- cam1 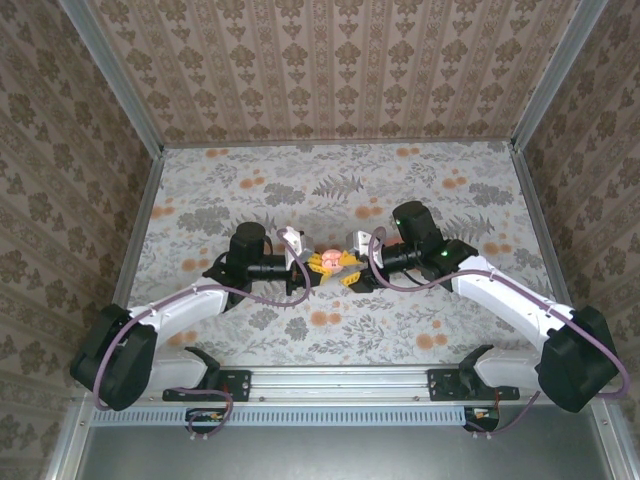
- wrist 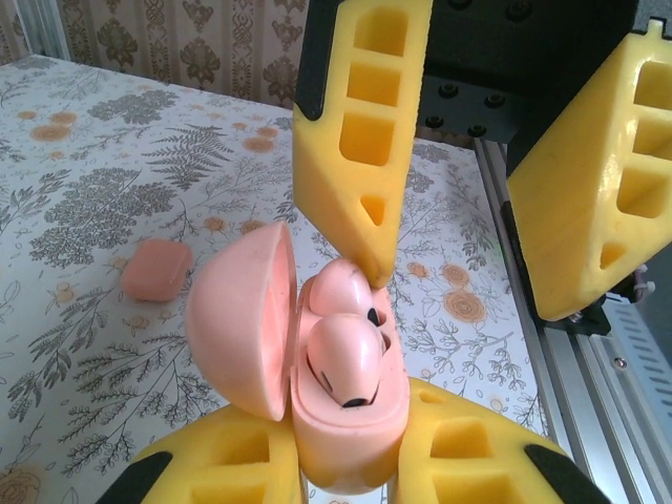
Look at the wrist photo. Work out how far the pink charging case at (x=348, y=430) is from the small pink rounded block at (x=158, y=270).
~29.3 cm
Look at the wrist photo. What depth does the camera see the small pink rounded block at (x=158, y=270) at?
Somewhere near 31.7 cm.
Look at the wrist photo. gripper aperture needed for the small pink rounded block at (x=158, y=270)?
It measures about 4.5 cm.
